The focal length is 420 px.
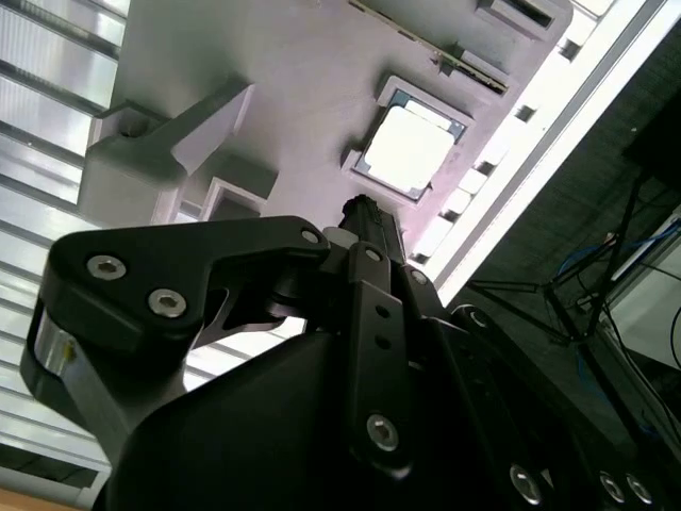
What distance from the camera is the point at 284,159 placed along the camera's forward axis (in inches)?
10.65

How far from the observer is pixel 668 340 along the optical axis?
1270 mm

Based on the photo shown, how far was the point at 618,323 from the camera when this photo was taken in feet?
4.059

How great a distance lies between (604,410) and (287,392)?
1983 millimetres

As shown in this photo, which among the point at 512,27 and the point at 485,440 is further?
the point at 512,27

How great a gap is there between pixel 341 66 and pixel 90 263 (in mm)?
203

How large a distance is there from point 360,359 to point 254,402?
21mm

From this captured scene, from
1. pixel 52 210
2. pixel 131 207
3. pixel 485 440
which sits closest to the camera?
pixel 485 440

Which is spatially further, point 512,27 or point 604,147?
point 604,147

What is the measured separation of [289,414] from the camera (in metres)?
0.069

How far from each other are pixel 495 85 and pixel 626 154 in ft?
3.693

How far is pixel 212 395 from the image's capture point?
0.218 ft

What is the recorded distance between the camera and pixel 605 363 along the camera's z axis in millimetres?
935

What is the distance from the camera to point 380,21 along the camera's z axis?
0.747 feet

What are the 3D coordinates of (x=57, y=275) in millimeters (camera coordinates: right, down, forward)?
(-48, 4, 71)

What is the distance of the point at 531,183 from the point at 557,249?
44.30 inches

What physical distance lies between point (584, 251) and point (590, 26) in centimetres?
120.8

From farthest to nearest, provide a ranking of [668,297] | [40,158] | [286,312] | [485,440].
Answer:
[668,297], [40,158], [286,312], [485,440]

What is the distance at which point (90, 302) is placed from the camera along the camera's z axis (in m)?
0.070

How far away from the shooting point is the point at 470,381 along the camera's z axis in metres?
0.085

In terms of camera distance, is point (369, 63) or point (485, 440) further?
point (369, 63)

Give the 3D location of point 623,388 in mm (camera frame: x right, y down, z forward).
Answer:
(601, 288, 883)

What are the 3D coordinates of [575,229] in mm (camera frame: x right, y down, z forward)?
(696, -67, 1234)
